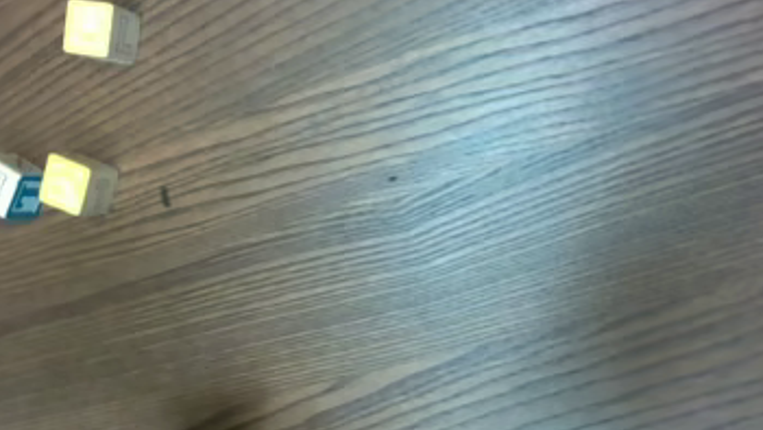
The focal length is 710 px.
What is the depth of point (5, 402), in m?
0.487
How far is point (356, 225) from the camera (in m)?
0.402
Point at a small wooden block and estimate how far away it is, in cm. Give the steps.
Position in the image: (99, 25)
Endpoints: (66, 24), (138, 38)
Apparent span = √((138 − 66)² + (38 − 24)²) = 73 px
Real span ≈ 4.0 cm
Depth = focal length × real span / apparent span = 710 × 4.0 / 73 = 38.9 cm
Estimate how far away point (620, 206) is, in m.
0.362
